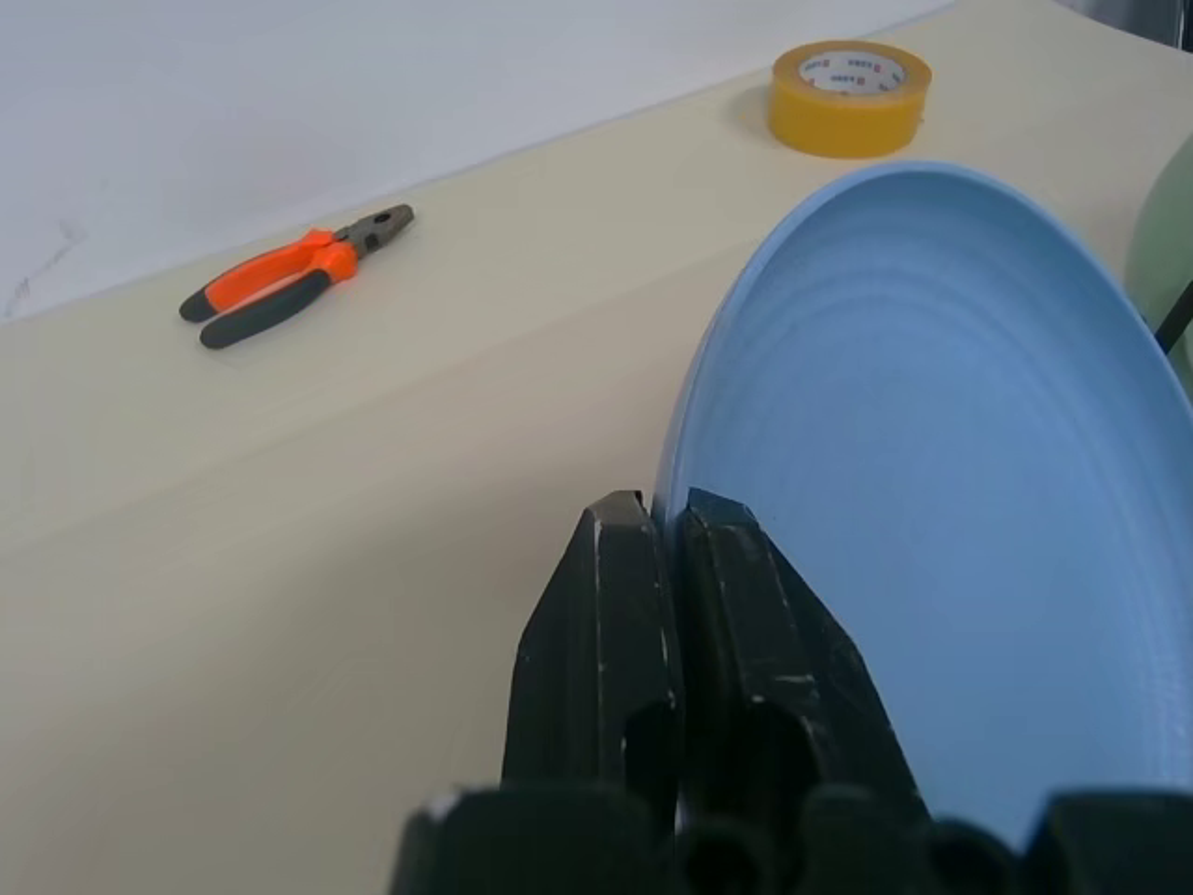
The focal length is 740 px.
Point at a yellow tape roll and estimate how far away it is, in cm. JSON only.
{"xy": [850, 97], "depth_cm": 46.2}
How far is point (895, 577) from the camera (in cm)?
14.2
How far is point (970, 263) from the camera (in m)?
0.162
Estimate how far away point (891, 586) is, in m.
0.141
